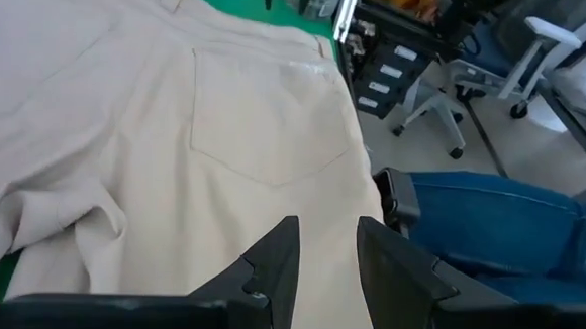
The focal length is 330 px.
**From the camera's point of view, which is nearer: the spot at pixel <320, 44> or the spot at pixel <550, 166>?**
The nearer one is the spot at pixel <320, 44>.

**between the spot at pixel <202, 201> and the spot at pixel <369, 42> which is further from camera**
The farther one is the spot at pixel <369, 42>.

**How distant is the spot at pixel <369, 42> from the spot at pixel <550, 166>? (in centimeters)**
258.3 cm or so.

**For the spot at pixel <342, 308> and the spot at pixel <377, 153>, whose distance to the camera is larger?**
That's the spot at pixel <377, 153>.

